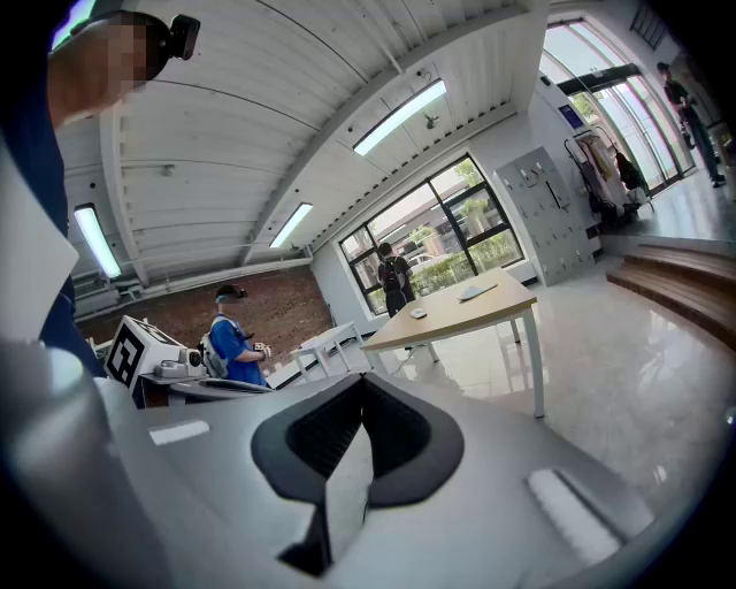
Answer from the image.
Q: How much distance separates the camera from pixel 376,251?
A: 3.88 metres
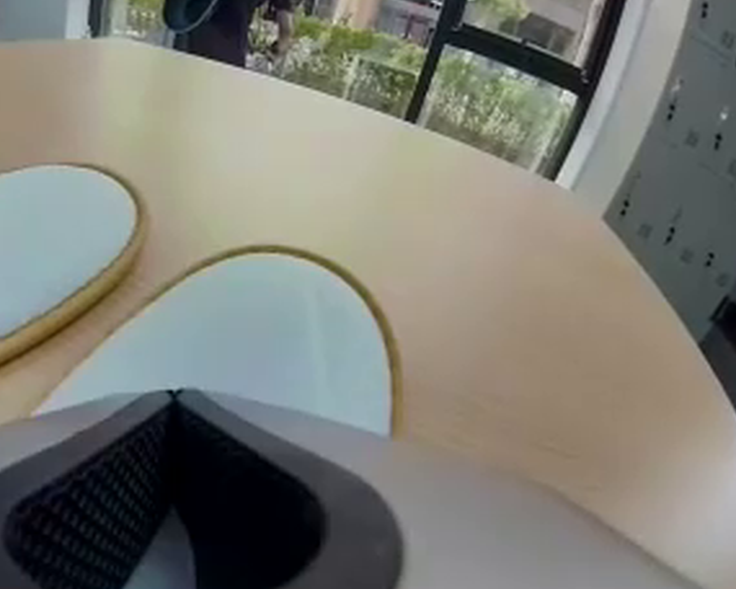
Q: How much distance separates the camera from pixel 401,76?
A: 2.22 metres
